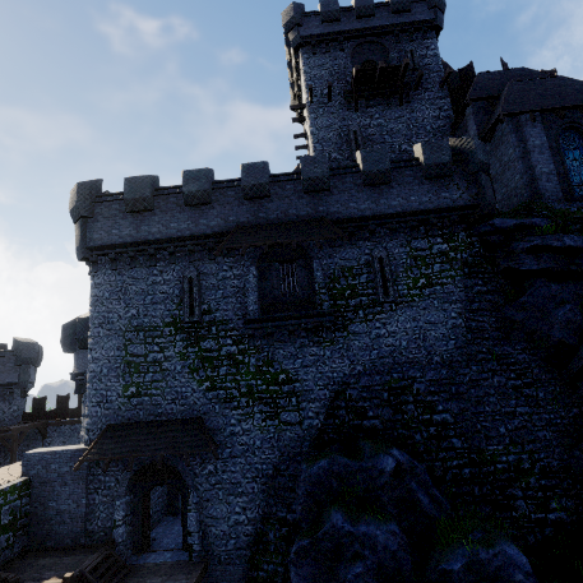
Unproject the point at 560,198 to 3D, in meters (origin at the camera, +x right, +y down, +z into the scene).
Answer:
(12.90, -4.51, 19.23)

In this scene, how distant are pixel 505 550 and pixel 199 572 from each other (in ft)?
36.7

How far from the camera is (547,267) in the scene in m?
17.7

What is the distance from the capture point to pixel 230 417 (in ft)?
62.5

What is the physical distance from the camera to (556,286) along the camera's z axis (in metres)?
17.7

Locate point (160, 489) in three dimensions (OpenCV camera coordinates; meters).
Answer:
(-7.12, 10.56, 23.22)

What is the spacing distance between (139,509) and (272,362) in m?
8.76

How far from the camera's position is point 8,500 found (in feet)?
58.2

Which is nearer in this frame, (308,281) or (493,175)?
(308,281)

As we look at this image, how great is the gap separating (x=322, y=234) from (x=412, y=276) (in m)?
4.78

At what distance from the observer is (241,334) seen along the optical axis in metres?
19.6

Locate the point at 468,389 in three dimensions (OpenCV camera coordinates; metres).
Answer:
(7.68, 4.18, 18.20)

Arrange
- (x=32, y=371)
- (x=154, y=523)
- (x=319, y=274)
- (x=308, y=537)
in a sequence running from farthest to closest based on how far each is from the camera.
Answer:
(x=32, y=371), (x=154, y=523), (x=319, y=274), (x=308, y=537)

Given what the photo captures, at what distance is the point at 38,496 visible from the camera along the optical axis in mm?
18980

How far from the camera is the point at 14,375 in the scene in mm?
33451

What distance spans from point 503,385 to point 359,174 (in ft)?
38.1

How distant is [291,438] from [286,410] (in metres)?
1.18

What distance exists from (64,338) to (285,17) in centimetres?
2715

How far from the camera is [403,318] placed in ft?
63.0

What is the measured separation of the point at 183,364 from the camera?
1957 centimetres

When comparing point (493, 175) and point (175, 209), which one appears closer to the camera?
point (175, 209)

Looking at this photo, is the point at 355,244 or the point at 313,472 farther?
the point at 355,244

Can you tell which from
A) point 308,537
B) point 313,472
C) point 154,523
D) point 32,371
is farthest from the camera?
point 32,371
